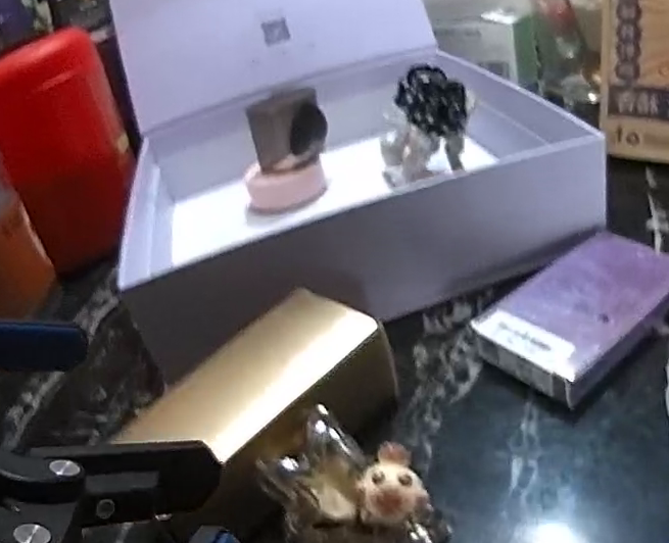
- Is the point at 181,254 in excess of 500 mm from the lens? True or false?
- false
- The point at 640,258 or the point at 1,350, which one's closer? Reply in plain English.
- Between the point at 1,350 and the point at 640,258, the one that comes first in depth is the point at 1,350.
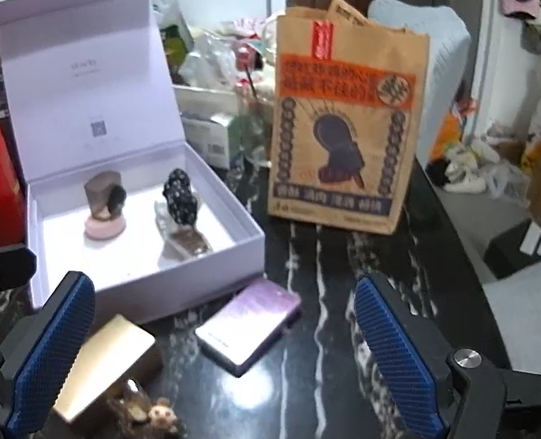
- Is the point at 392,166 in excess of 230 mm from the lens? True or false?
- true
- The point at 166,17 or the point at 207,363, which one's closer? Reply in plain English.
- Between the point at 207,363 and the point at 166,17, the one that comes first in depth is the point at 207,363.
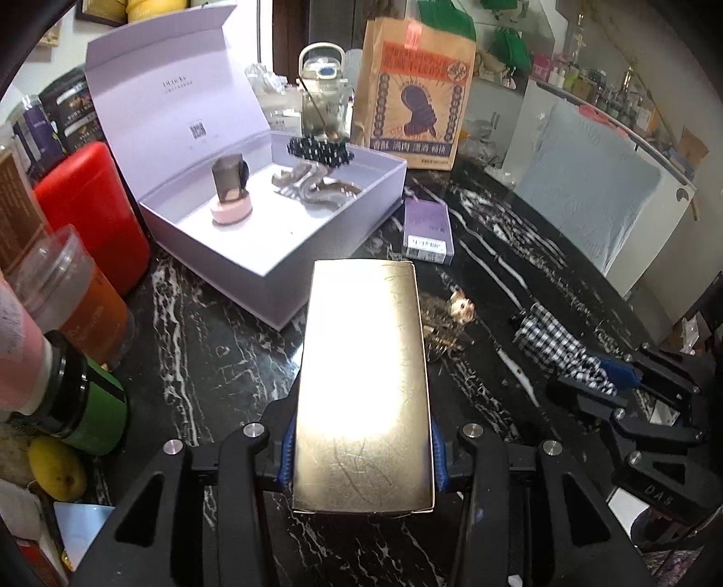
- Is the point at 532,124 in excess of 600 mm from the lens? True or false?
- true
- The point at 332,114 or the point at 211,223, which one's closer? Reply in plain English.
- Between the point at 211,223 and the point at 332,114, the one that comes first in depth is the point at 211,223.
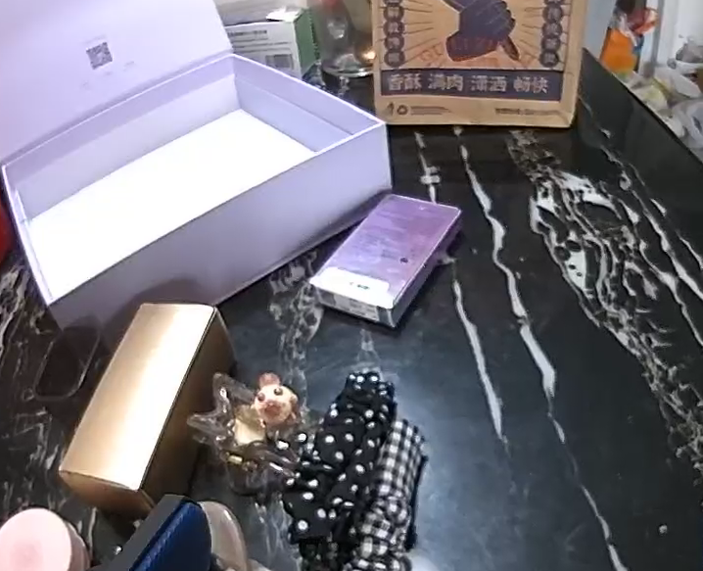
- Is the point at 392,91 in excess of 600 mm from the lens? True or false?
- false
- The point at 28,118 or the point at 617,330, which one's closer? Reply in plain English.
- Between the point at 617,330 and the point at 28,118, the one that comes first in depth is the point at 617,330.
